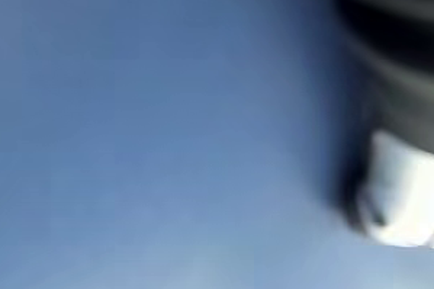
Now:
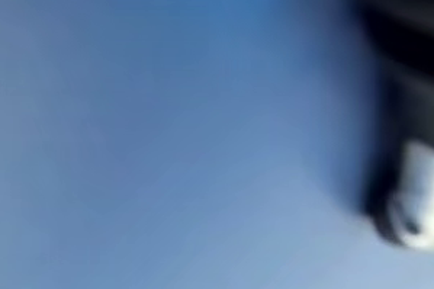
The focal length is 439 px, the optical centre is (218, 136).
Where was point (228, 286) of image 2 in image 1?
out of view
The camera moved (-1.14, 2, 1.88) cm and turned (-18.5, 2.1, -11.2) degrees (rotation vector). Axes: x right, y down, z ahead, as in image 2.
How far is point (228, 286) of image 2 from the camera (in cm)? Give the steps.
Match in image 1: out of view, so can't triangulate
Estimated depth ≈ 7.0 cm
